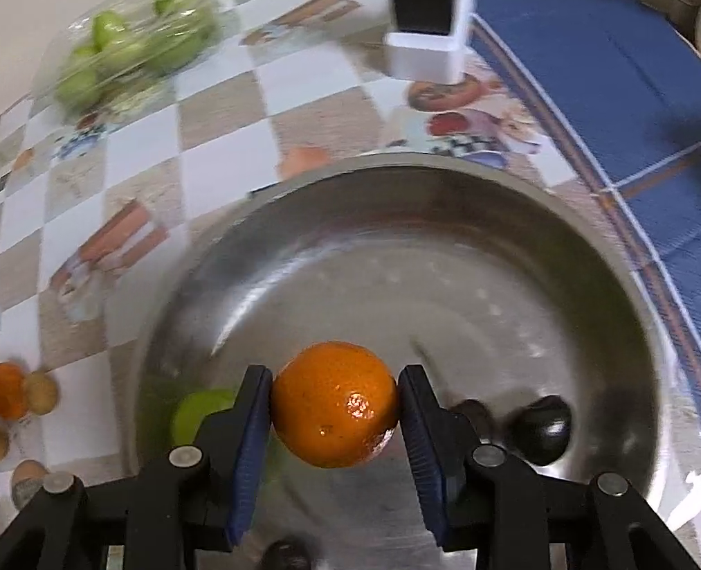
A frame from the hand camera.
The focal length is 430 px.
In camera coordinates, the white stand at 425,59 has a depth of 23.7 cm.
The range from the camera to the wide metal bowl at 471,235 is 19.9 cm.
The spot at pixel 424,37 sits 23.1 cm from the camera.
